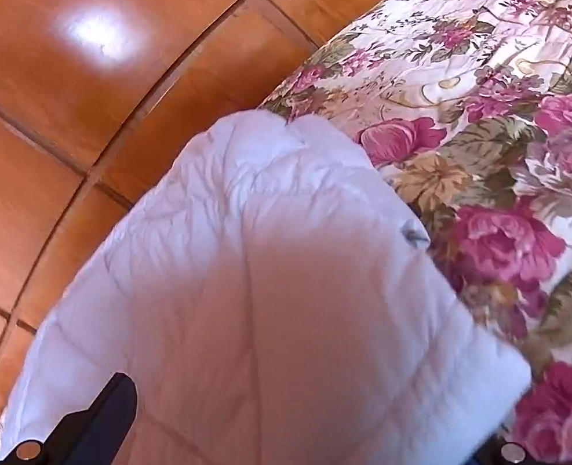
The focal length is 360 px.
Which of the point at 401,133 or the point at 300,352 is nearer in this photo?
the point at 300,352

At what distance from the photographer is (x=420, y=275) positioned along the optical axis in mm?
94

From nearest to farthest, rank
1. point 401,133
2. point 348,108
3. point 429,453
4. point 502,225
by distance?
point 429,453 < point 502,225 < point 401,133 < point 348,108

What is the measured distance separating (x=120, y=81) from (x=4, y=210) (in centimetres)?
31.7

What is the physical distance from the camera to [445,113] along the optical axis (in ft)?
0.631

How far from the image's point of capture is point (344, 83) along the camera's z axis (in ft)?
1.134

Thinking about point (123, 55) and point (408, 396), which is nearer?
point (408, 396)

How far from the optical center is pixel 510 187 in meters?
0.125

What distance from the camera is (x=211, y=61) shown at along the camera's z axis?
1.620ft

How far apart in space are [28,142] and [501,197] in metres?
0.629

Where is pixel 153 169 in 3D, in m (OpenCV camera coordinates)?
(-0.212, -0.108, 0.547)

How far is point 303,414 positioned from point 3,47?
25.53 inches

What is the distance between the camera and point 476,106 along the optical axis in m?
0.175

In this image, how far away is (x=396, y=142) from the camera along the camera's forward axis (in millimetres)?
210

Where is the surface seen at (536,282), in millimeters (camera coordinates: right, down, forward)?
(80, 13, 93)

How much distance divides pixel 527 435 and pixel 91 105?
0.605m

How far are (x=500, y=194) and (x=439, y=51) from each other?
0.617ft

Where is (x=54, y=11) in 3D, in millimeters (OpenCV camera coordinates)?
(-341, -360, 385)

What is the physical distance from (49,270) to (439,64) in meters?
0.691

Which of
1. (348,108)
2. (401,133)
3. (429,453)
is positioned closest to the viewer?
(429,453)

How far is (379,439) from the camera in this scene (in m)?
0.072

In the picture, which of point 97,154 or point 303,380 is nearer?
point 303,380

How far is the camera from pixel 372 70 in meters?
0.322
